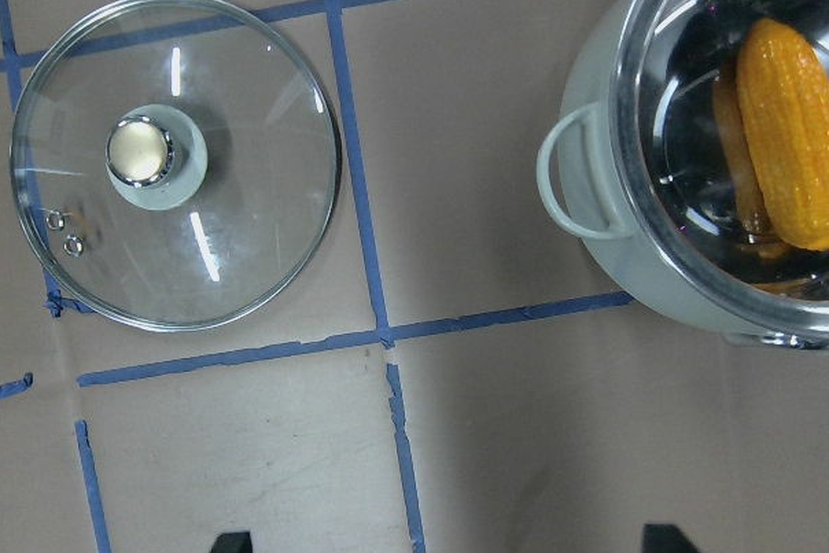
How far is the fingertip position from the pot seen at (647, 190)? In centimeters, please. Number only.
22.8
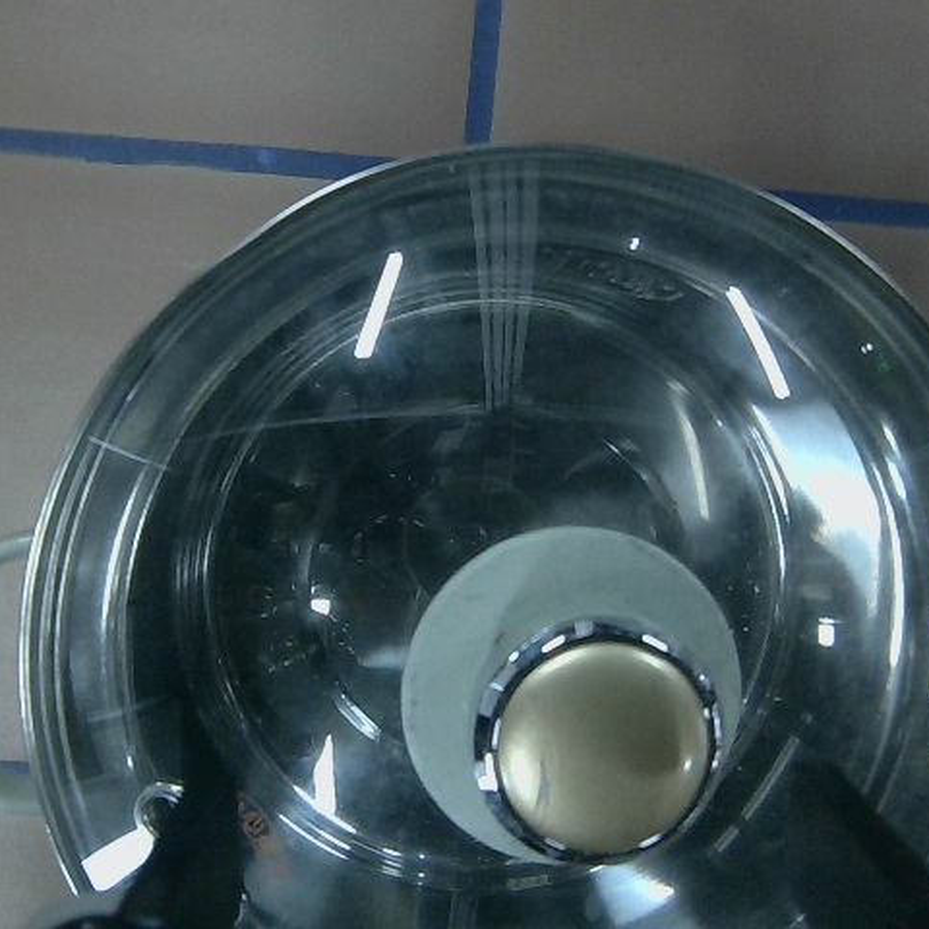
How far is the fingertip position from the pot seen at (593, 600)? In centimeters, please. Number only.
3.8
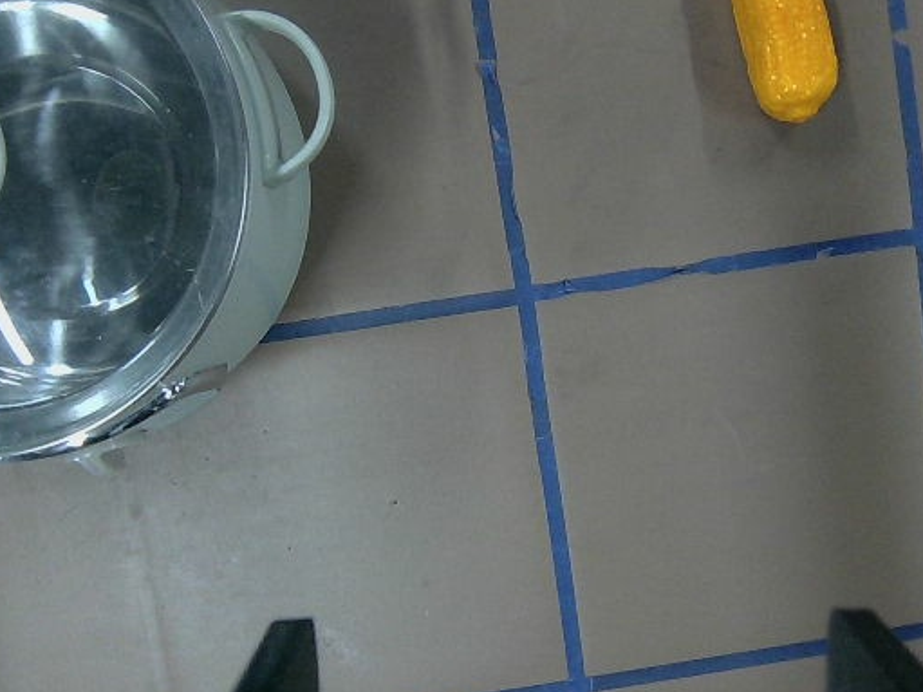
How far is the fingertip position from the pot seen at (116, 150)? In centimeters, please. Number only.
37.2
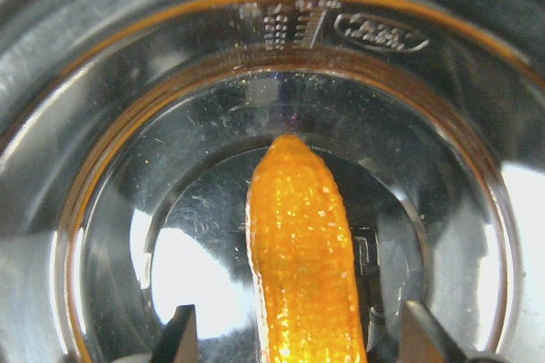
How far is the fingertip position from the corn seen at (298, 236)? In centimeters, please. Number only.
3.5
